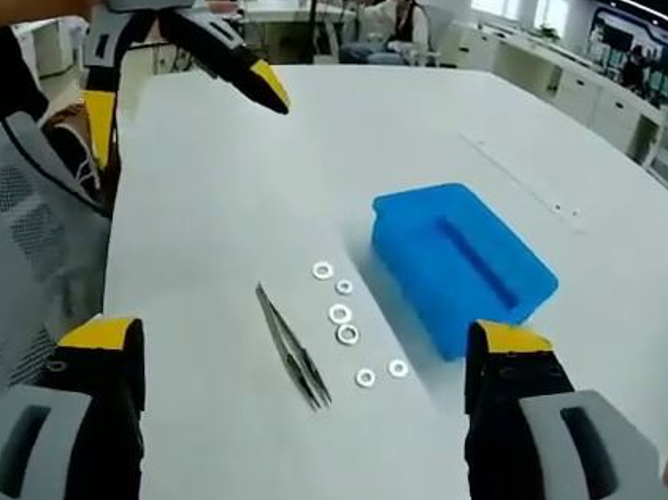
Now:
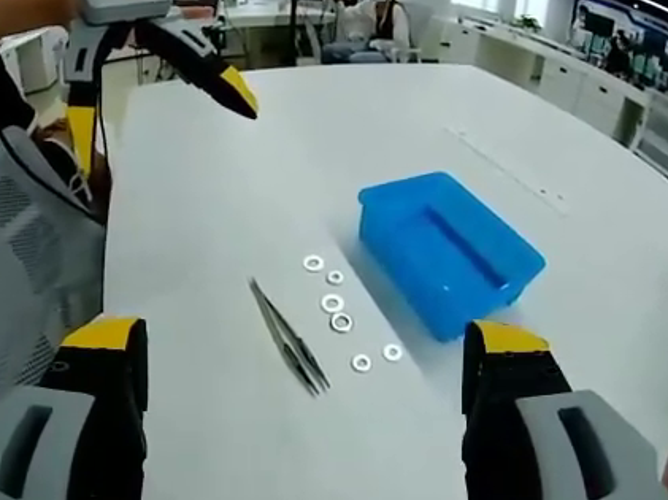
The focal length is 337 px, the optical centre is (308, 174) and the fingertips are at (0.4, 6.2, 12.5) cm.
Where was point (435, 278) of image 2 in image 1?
[447, 294]
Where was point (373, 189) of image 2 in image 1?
[388, 197]
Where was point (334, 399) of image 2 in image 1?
[335, 413]
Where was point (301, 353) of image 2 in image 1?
[305, 365]
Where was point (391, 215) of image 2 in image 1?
[405, 225]
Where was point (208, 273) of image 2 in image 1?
[214, 275]
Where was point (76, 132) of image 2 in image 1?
[94, 118]
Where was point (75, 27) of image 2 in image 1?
[96, 14]
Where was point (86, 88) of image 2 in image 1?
[106, 73]
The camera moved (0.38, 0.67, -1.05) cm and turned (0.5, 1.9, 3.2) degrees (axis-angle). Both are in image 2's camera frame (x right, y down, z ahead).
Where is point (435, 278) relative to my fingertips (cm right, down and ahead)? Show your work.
In image 1: (447, 294)
Lens distortion: too large to triangulate
Estimated depth ≈ 23.9 cm
Right of the camera ≈ 9.8 cm
Down from the camera ≈ 8.0 cm
From the fingertips = (right, down, depth) − fingertips = (9.8, 8.0, 23.9) − (0.4, 6.2, 12.5) = (9.4, 1.8, 11.4) cm
Between the fingers? no
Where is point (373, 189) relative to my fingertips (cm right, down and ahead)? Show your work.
In image 1: (388, 197)
Lens distortion: small
With the camera's turn undone = (388, 197) rotated by (-0.5, -1.9, -3.2) degrees = (378, 196)
Disparity in y = 196 − 189 = 7 px, too small to triangulate
Estimated depth ≈ 33.3 cm
Right of the camera = (x − centre x) × depth ÷ focal length = (373 − 308) × 33.3 ÷ 337 = 6.4 cm
Down from the camera = (y − centre y) × depth ÷ focal length = (189 − 174) × 33.3 ÷ 337 = 1.5 cm
From the fingertips = (right, down, depth) − fingertips = (6.4, 1.5, 33.3) − (0.4, 6.2, 12.5) = (6.0, -4.7, 20.8) cm
Between the fingers? no
